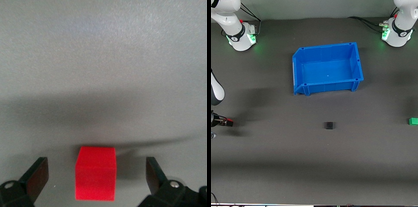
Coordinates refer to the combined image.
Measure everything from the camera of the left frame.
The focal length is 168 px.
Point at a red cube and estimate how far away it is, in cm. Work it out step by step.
Pixel: (96, 179)
Edges: (75, 173), (116, 174)
Size in pixels = √((116 − 75)² + (174 − 173)²) = 41 px
Physical size ≈ 3.3 cm
Depth = focal length × physical size / size in pixels = 168 × 3.3 / 41 = 13.5 cm
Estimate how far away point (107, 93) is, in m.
0.158
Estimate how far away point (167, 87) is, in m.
0.158
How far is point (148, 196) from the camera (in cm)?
8.8
